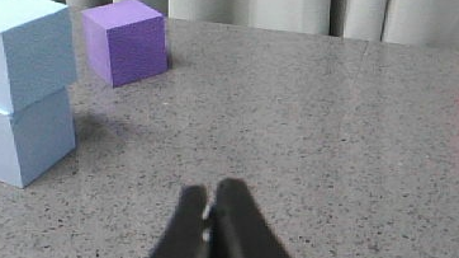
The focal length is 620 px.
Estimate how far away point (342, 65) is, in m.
0.62
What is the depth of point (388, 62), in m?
0.62
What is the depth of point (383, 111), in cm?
53.9
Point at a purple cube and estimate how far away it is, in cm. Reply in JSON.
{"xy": [124, 36], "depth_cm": 57.5}
